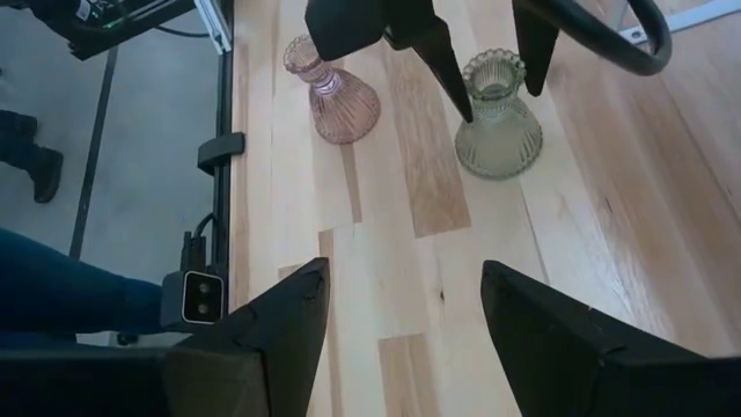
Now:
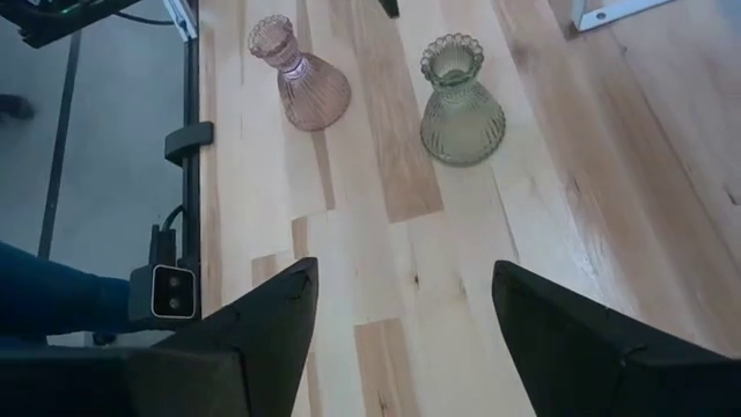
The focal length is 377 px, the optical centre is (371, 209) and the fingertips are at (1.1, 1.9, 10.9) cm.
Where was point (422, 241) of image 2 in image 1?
[448, 257]
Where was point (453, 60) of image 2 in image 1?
[493, 75]
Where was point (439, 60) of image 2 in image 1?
[479, 75]
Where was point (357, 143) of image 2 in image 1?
[385, 157]
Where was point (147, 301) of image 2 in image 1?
[178, 306]
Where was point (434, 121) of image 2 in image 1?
[472, 134]
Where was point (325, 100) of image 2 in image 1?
[355, 114]
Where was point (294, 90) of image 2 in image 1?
[325, 104]
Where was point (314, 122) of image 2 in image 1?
[343, 135]
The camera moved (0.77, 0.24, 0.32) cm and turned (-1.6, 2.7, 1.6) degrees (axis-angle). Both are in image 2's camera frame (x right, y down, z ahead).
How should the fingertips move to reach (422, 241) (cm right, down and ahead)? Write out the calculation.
In image 1: (448, 257)
Lens distortion: small
Corrected for the turn = (448, 257) rotated by (1.6, -2.7, -1.6) degrees = (431, 244)
Shift in x = 431 - 422 = 9 px, too small to triangulate
Estimated depth ≈ 29.4 cm
Right of the camera = (x - centre x) * depth / focal length = (422 - 371) * 29.4 / 377 = 4.0 cm
Down from the camera = (y - centre y) * depth / focal length = (241 - 209) * 29.4 / 377 = 2.5 cm
Offset = (right, down, depth) - fingertips = (4.0, 2.5, 29.4) - (1.1, 1.9, 10.9) = (2.9, 0.6, 18.5) cm
If I closed now, would that point be between the fingertips? no
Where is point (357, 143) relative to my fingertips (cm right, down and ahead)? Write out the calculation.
In image 1: (385, 157)
Lens distortion: small
Corrected for the turn = (385, 157) rotated by (1.6, -2.7, -1.6) degrees = (366, 146)
Shift in x = 366 - 357 = 9 px, too small to triangulate
Estimated depth ≈ 33.9 cm
Right of the camera = (x - centre x) * depth / focal length = (357 - 371) * 33.9 / 377 = -1.3 cm
Down from the camera = (y - centre y) * depth / focal length = (143 - 209) * 33.9 / 377 = -5.9 cm
Offset = (right, down, depth) - fingertips = (-1.3, -5.9, 33.9) - (1.1, 1.9, 10.9) = (-2.4, -7.8, 23.0) cm
If I closed now, would that point be between the fingertips? no
